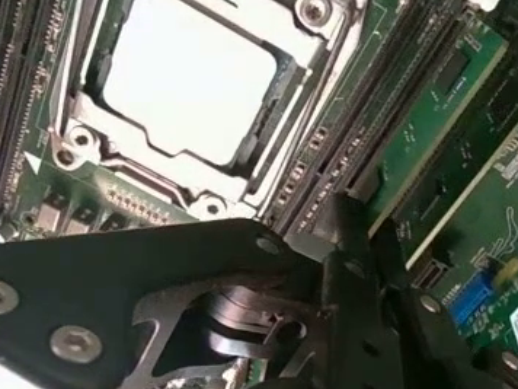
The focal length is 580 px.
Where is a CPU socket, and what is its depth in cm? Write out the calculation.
Pixel: (207, 54)
Opposite edges: (72, 31), (326, 99)
Apparent size = sqrt((326 - 72)^2 + (99 - 31)^2) = 263 px
Actual size ≈ 7.6 cm
Distance from the camera = focal length * actual size / apparent size = 580 * 7.6 / 263 = 16.8 cm
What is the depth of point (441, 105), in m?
0.153
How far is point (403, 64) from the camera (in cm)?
16.2
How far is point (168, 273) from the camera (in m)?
0.095
